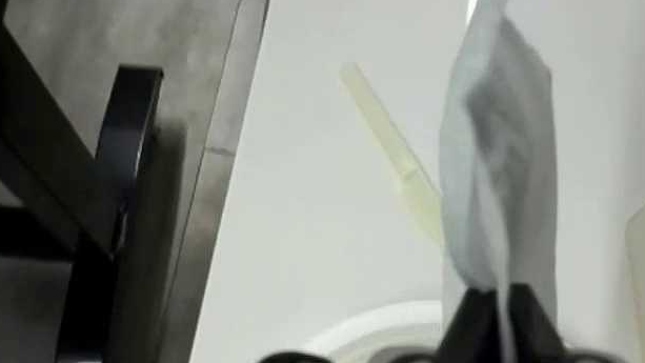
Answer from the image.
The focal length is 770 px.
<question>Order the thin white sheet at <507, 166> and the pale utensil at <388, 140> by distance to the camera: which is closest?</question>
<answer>The thin white sheet, by the look of it.</answer>
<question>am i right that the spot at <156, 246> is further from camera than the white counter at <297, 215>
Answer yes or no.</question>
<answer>yes</answer>
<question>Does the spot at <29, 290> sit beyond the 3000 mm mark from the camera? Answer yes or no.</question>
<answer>no</answer>
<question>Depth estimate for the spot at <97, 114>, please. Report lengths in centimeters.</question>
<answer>140.0 cm or so.</answer>
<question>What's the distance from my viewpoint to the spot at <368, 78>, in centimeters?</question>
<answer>47.7 cm from the camera.</answer>
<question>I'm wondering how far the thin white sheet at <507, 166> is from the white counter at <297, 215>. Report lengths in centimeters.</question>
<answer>They're about 28.7 cm apart.</answer>
